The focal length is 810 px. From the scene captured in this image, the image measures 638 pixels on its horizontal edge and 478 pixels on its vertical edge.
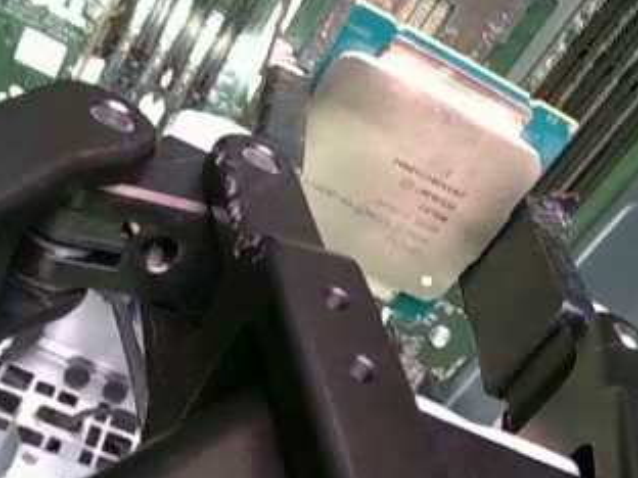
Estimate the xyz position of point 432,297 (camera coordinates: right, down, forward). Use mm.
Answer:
(22, 11, 159)

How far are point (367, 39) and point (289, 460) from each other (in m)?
0.082

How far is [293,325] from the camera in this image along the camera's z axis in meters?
0.079

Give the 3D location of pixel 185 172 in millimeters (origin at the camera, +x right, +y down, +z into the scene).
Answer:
(-18, -9, 110)

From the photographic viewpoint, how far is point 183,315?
109 mm

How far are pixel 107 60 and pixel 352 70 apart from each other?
0.426 feet

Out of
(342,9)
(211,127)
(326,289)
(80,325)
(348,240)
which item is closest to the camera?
(326,289)

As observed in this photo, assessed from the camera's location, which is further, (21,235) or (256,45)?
(256,45)

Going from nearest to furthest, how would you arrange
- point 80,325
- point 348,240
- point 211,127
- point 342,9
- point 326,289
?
point 326,289, point 211,127, point 348,240, point 342,9, point 80,325

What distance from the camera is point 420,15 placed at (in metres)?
0.236

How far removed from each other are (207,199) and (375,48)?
0.045 meters

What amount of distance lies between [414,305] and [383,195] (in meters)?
0.027

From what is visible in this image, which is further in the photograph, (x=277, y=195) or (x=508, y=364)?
(x=508, y=364)

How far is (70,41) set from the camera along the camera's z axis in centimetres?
25.0

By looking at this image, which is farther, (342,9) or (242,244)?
(342,9)

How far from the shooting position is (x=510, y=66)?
245 millimetres

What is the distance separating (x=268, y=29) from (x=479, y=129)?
12.1 centimetres

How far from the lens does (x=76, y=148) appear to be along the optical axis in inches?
3.68

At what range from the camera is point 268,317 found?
3.25 inches

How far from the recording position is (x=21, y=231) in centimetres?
9.0

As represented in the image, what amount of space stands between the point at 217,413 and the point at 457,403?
0.248 meters

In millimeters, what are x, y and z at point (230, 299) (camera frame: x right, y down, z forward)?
(-10, 7, 94)

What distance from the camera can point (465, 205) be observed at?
14.7 cm
